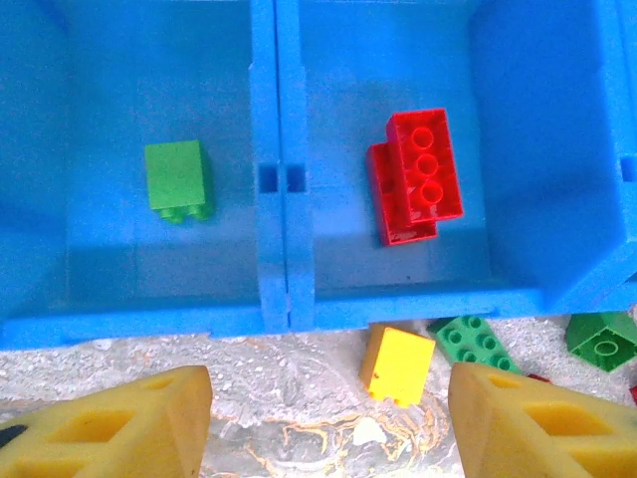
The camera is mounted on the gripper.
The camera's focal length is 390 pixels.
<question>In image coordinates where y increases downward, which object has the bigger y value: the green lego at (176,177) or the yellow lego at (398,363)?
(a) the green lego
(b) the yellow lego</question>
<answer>(b)</answer>
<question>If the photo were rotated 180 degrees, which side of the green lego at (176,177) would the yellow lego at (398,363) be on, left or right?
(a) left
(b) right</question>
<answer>(a)</answer>
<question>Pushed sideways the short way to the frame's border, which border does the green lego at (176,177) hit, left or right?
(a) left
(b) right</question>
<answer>(a)</answer>
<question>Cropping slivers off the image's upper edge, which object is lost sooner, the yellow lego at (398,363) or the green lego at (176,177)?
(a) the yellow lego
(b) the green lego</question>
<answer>(b)</answer>
